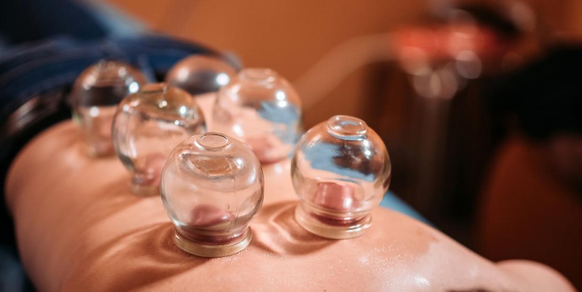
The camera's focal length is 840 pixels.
[INFO] required jaw opening for the clear glass dome near (212, 194): 6 centimetres.
